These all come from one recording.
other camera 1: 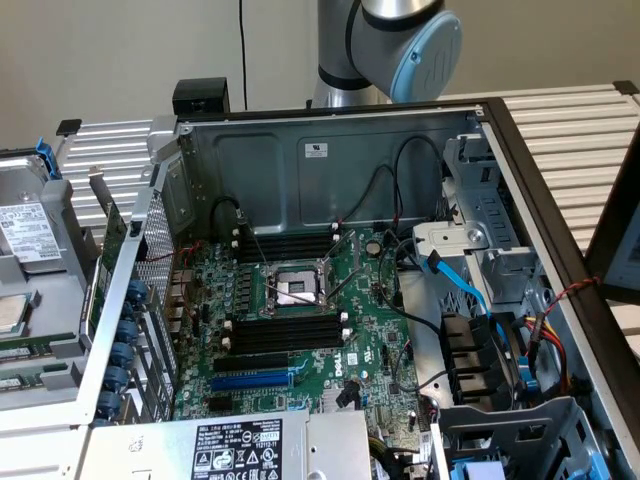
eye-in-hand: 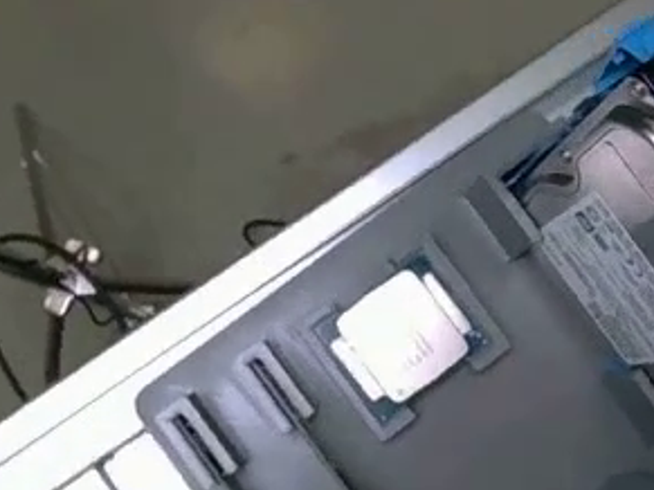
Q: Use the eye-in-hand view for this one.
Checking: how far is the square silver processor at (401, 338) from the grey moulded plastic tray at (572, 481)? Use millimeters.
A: 92mm
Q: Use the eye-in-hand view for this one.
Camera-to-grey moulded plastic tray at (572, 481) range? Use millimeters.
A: 360mm
